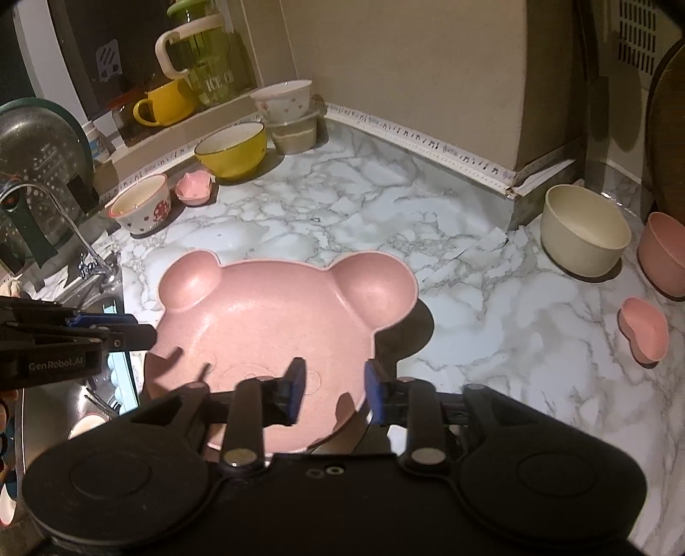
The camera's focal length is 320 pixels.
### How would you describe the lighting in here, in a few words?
Fairly dim, with visible shadows

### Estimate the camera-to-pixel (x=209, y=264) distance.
Maybe 0.293 m.

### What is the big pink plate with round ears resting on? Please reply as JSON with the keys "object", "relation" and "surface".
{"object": "pink plate with round ears", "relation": "on", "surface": "marble-patterned countertop"}

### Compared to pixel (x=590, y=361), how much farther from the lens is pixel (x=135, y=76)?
By about 0.192 m.

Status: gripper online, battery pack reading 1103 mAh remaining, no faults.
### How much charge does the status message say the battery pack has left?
1103 mAh

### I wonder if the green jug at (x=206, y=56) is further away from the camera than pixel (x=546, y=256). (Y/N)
Y

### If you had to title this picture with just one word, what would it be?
Countertop

